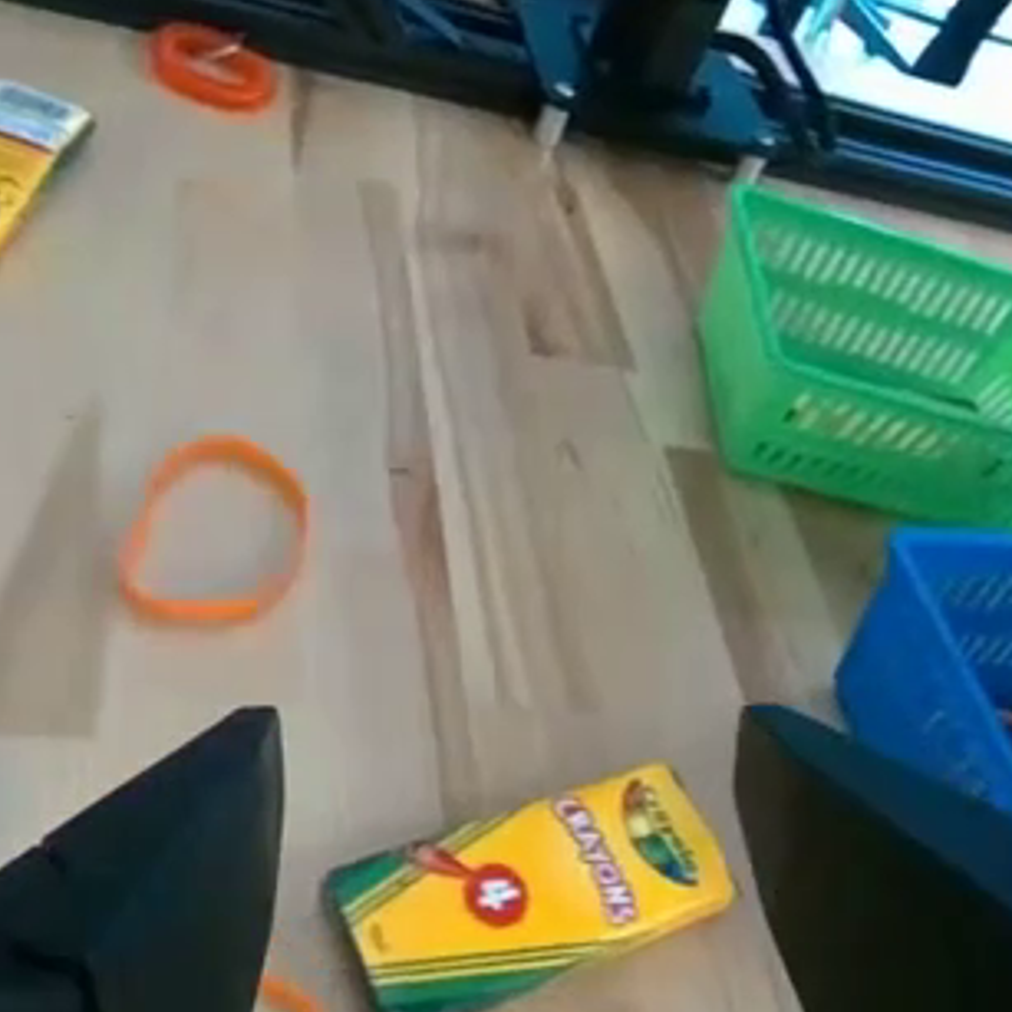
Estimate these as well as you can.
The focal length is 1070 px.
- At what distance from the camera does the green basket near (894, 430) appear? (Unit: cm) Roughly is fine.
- 36 cm
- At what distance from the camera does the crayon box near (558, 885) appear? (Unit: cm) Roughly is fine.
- 25 cm
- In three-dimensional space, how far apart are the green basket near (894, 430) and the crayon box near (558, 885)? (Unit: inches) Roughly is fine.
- 8 in
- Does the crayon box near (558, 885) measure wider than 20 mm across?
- yes
